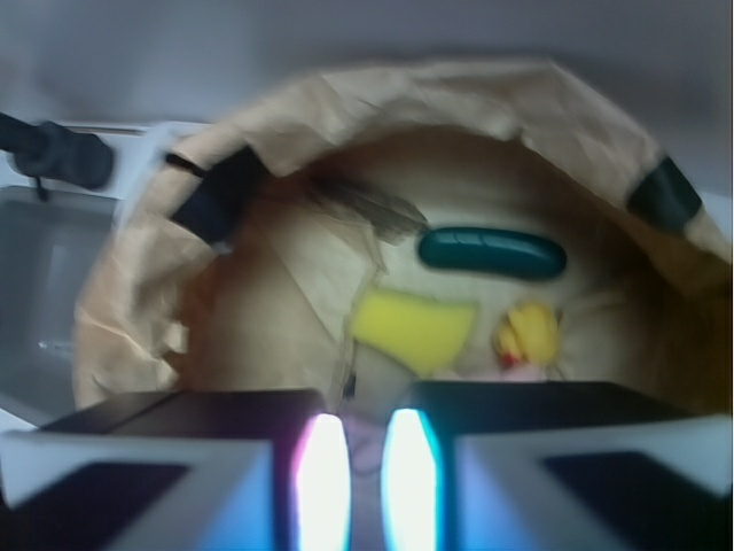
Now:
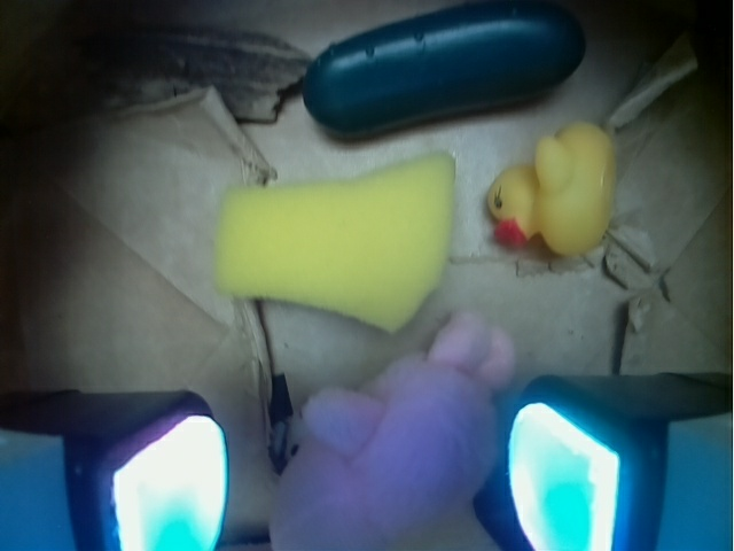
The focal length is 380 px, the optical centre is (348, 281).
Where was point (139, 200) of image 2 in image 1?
[309, 258]
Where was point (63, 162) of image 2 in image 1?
[271, 222]
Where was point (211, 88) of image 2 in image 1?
[370, 222]
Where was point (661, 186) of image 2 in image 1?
[591, 344]
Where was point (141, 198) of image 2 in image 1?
[310, 258]
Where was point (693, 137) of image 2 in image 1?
[621, 323]
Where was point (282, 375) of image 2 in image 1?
[355, 374]
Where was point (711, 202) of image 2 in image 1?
[619, 362]
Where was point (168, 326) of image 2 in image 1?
[302, 329]
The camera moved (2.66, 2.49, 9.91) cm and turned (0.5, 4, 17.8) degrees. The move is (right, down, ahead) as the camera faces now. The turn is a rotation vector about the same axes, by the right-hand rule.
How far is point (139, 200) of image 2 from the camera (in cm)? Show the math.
In image 1: (309, 258)
Lens distortion: small
Without the rotation = (309, 258) rotated by (-0.5, -4, -17.8) degrees = (278, 278)
Shift in x = 278 − 139 = 139 px
Pixels from centre = 278 − 348 = -70 px
Depth = (focal length × move right − pixels from centre × move ahead) / shift = (380 × 2.66 − (-70) × 9.91) / 139 = (1010.8 − (-693.7)) / 139 = 1704.5 / 139 = 12.3 cm
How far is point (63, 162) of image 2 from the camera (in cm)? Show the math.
In image 1: (271, 222)
Lens distortion: too large to triangulate
Depth ≈ 12.0 cm
